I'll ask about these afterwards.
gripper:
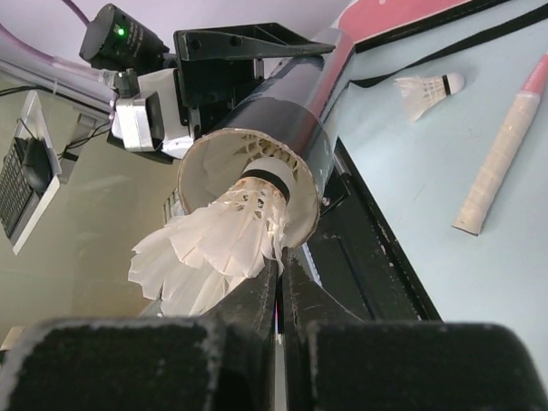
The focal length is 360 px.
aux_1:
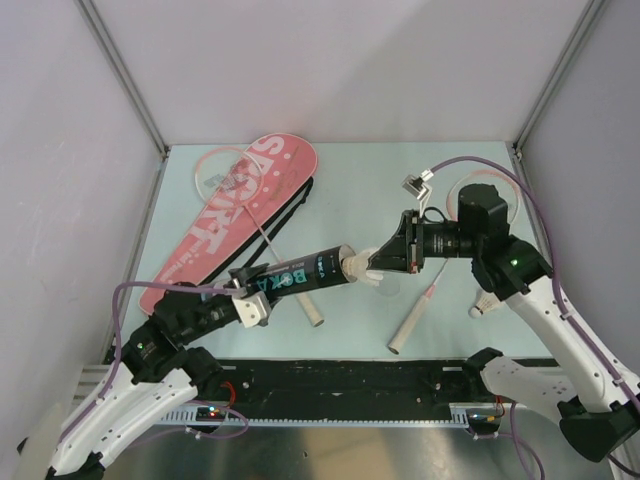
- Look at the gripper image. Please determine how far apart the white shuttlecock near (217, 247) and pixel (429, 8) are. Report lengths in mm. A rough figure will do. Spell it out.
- five hundred forty-nine millimetres
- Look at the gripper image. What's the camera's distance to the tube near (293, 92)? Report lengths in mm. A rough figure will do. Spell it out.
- two hundred seven millimetres
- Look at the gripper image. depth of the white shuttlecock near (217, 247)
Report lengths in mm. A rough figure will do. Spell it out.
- one hundred twenty-seven millimetres
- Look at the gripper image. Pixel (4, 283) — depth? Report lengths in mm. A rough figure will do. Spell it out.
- one thousand three hundred forty millimetres
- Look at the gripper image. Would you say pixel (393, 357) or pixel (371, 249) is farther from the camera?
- pixel (371, 249)
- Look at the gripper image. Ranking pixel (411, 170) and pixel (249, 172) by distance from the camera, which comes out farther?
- pixel (411, 170)
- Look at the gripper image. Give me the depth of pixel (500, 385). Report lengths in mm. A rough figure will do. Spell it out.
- thirty millimetres
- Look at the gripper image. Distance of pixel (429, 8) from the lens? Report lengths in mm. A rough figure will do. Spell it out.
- five hundred twelve millimetres
